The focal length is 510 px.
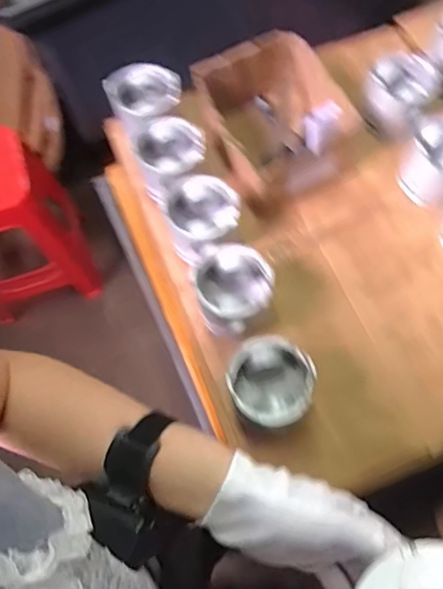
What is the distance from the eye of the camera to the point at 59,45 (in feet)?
4.534

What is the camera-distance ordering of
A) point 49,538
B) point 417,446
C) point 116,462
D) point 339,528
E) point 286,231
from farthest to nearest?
point 286,231 > point 417,446 > point 116,462 > point 339,528 > point 49,538

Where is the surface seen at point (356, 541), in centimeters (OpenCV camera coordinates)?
(8.7, 15.8, 31.0)

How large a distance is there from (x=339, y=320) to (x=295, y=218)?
0.158 m

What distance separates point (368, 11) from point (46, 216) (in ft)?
3.664

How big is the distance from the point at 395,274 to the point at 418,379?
0.477 feet

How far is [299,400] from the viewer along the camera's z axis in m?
0.528

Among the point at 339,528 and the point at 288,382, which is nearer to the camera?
the point at 339,528

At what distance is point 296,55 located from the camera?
0.734 metres

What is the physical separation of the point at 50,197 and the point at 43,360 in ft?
4.440

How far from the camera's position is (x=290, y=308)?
0.668 meters

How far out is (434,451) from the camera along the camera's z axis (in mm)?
562

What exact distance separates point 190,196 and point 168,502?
417mm

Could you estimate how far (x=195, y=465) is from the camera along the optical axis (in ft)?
1.145

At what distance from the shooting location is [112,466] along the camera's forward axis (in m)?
0.366

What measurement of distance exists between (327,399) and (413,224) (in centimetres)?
28.1

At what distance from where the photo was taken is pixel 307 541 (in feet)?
1.031

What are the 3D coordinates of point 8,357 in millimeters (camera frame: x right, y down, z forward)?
(-168, 52, 415)

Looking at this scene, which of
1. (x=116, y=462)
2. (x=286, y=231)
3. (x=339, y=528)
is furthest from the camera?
(x=286, y=231)

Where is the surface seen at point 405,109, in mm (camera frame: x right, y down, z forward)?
(267, -263, 727)

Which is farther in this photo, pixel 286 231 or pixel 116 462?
pixel 286 231

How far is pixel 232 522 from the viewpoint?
1.091 feet

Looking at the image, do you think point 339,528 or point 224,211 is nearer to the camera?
point 339,528
